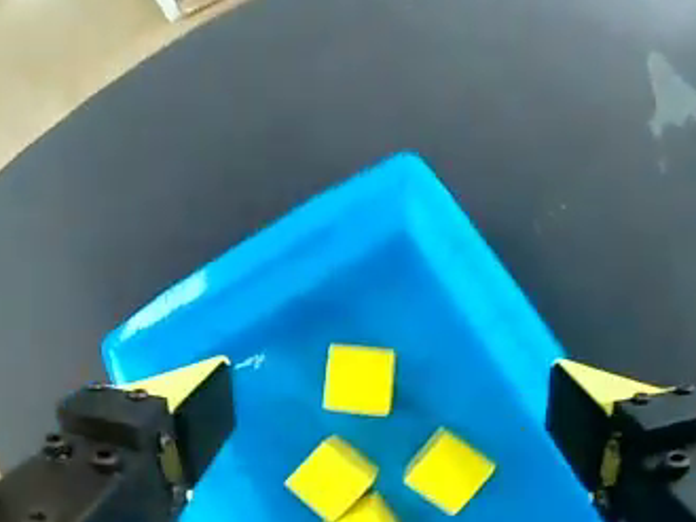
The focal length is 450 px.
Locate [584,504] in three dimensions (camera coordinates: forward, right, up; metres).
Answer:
(0.195, 0.125, -0.141)

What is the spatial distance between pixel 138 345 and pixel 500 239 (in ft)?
0.65

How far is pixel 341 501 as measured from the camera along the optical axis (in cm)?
18.7

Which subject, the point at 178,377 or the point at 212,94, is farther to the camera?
the point at 212,94

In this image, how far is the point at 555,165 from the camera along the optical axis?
0.801ft

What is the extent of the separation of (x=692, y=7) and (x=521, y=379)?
0.36 meters

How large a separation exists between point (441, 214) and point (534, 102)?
13.8 cm

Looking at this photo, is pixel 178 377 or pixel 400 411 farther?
pixel 400 411

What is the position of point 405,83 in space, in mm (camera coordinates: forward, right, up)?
(270, 36, 115)

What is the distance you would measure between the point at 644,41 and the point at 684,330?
0.722ft

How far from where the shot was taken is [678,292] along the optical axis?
0.21m

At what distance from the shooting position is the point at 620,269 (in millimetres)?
224

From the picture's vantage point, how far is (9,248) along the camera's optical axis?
283 mm

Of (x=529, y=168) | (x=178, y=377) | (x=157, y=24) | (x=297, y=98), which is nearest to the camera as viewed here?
(x=178, y=377)

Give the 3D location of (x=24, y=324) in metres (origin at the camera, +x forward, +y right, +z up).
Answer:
(0.265, -0.240, -0.055)

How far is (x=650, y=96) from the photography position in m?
0.24

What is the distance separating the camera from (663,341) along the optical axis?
8.27 inches

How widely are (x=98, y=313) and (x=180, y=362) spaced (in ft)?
0.26

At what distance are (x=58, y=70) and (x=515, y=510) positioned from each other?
6.054ft

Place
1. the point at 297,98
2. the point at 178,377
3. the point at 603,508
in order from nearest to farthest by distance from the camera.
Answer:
the point at 603,508
the point at 178,377
the point at 297,98

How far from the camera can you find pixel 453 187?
0.25 m

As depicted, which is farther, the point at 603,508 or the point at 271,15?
the point at 271,15

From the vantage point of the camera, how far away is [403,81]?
0.27 metres
